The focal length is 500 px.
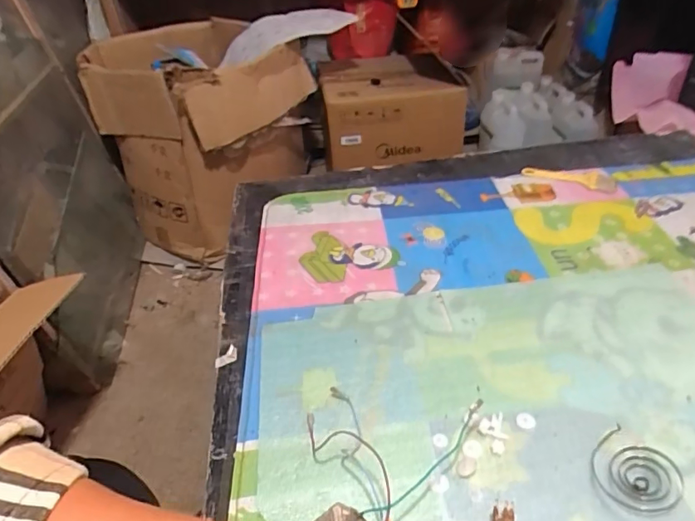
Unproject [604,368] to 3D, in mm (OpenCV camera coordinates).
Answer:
(313, 132, 591)

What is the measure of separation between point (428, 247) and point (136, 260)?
0.78 meters

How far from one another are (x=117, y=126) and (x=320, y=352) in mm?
762

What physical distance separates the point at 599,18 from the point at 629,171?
681 mm

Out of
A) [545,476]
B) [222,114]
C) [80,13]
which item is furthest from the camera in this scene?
[80,13]

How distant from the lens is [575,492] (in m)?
0.47

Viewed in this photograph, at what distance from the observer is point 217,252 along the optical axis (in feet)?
3.99

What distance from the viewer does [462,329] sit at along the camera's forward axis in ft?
2.15

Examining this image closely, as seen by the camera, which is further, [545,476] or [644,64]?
[644,64]

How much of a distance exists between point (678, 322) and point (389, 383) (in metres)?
0.39

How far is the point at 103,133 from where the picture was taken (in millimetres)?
1168

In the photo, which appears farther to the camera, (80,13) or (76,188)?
(80,13)

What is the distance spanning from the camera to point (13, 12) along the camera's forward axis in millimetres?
987

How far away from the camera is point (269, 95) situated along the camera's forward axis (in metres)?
1.07

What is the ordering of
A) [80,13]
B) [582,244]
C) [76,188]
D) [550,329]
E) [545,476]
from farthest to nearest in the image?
[80,13], [76,188], [582,244], [550,329], [545,476]

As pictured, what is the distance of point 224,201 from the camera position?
3.850 ft

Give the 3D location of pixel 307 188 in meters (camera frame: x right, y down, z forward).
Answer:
(-0.077, -0.142, 0.994)

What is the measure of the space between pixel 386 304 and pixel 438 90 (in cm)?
70.8

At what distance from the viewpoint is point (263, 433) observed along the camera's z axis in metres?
0.56

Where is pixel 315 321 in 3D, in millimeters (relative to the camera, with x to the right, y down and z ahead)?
(-42, 83, 686)

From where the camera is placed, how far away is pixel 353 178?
1.01 meters

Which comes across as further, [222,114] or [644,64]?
[644,64]

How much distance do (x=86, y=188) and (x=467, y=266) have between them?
88.3 cm
